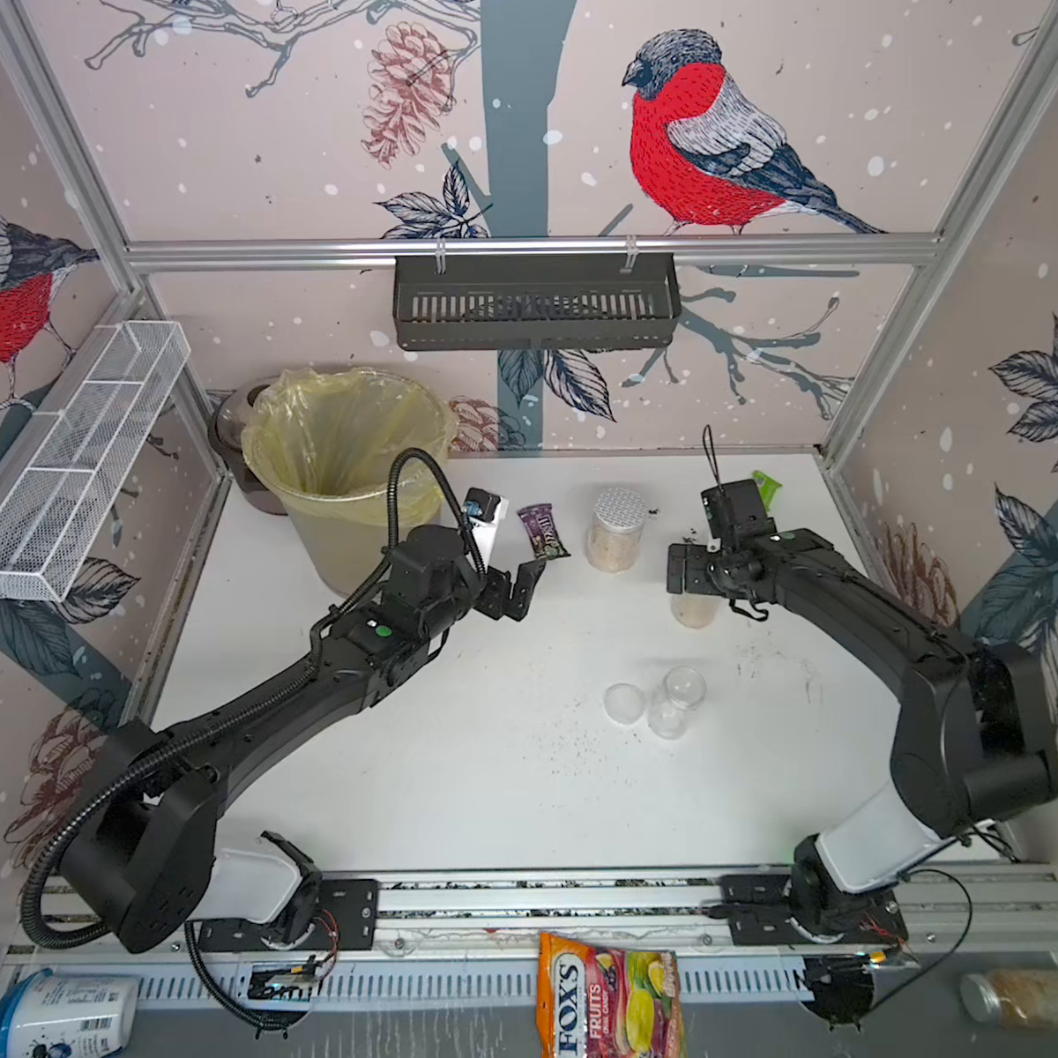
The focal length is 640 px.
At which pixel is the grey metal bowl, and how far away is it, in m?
(226, 426), 1.053 m
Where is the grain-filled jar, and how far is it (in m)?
(1039, 1000), 0.656 m
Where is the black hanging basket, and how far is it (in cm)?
(469, 307), 108.4 cm
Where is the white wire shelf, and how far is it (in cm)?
(125, 371), 92.1 cm
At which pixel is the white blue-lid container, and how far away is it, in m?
(45, 1014), 0.638 m
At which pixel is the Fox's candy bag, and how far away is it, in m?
(590, 1002), 0.668 m
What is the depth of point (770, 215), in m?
0.934
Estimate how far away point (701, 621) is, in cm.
99.6
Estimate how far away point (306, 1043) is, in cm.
67.7
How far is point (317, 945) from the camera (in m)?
0.724
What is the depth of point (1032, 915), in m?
0.761
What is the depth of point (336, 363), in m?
1.132
